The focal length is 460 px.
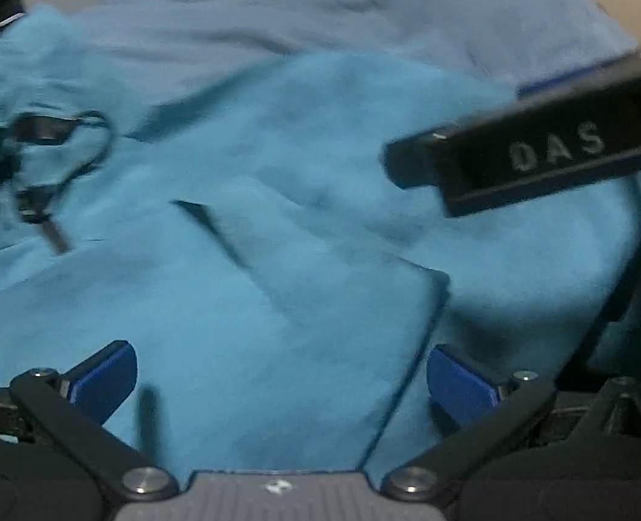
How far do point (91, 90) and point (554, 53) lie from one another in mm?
422

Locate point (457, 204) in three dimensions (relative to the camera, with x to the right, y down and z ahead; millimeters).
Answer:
(40, -16, 129)

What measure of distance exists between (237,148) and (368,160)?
4.05 inches

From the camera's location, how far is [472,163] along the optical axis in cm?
12.3

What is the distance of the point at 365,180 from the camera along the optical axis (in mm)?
298

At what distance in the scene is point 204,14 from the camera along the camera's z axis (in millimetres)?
584

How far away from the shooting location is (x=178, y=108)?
1.198 feet

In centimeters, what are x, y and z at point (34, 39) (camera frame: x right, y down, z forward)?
(-28.1, -22.1, 34.9)

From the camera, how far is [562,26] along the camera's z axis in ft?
1.15

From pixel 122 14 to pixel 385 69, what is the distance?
0.60 m

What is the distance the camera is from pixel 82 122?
348 millimetres

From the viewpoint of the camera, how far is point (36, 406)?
0.250ft

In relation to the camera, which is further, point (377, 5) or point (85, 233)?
point (377, 5)

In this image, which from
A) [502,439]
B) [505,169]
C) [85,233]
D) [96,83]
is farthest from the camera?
[96,83]

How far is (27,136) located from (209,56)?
0.24 metres

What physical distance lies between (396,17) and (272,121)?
0.24 metres

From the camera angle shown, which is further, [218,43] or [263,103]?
[218,43]

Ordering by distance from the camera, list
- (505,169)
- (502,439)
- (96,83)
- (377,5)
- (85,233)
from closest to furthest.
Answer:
1. (502,439)
2. (505,169)
3. (85,233)
4. (96,83)
5. (377,5)

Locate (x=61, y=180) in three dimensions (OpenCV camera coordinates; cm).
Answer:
(-21.1, -6.5, 32.7)

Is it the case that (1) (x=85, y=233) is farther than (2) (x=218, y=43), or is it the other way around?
(2) (x=218, y=43)

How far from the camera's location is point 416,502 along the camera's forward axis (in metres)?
0.06

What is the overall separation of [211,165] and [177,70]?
22.0cm

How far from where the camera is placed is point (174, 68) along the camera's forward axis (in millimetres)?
479
